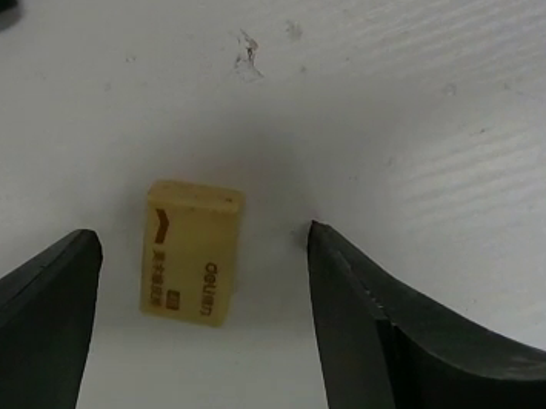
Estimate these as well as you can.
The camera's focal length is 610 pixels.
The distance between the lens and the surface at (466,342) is 3.2 inches.
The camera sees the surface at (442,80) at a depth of 5.4 inches.
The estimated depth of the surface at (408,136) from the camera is 5.6 inches.
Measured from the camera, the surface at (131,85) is 5.6 inches away.
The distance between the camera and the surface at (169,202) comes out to 5.5 inches.
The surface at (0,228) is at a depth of 6.3 inches.
